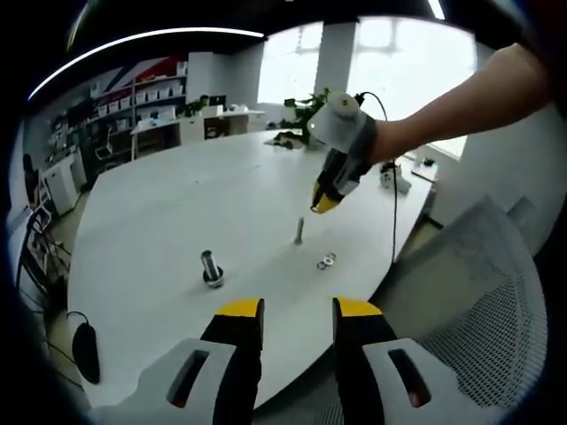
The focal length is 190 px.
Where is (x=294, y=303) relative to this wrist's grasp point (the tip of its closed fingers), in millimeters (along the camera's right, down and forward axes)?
(0, 86, 144)

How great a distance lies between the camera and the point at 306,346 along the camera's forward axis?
0.691 ft

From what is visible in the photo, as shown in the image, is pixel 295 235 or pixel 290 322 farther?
pixel 295 235

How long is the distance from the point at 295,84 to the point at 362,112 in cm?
352.4

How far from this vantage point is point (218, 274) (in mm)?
269

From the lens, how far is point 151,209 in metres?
0.410

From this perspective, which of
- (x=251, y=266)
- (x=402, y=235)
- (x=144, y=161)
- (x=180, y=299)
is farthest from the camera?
(x=144, y=161)

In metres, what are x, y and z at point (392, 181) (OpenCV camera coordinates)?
(0.385, -0.134, 0.677)

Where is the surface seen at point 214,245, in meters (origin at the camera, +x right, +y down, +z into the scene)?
(-0.161, 0.060, 0.345)

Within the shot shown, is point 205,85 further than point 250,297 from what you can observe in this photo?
Yes

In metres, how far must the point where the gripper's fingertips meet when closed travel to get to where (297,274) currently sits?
0.198

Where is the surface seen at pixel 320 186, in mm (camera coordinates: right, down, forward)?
(42, -50, 323)

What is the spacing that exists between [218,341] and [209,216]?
0.401 metres

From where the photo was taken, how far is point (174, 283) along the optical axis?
0.257 metres

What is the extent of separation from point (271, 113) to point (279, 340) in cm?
410.6

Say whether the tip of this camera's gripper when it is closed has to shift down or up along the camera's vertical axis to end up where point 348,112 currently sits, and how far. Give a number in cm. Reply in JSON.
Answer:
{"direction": "up", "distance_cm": 16.8}

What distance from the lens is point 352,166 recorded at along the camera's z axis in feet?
0.817

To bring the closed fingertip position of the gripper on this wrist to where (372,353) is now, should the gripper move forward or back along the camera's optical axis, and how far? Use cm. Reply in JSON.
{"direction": "back", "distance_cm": 7.1}

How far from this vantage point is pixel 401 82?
1617 millimetres

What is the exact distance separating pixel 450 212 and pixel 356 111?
2.286 m

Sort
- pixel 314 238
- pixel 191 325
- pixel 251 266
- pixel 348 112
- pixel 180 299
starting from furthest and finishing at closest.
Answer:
1. pixel 314 238
2. pixel 251 266
3. pixel 180 299
4. pixel 191 325
5. pixel 348 112

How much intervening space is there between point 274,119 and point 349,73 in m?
1.979

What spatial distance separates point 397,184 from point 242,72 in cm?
495.2

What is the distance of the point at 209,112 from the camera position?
2.537m

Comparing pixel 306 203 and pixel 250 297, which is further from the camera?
pixel 306 203

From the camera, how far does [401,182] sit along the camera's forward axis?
669 millimetres

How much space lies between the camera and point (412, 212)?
55.1cm
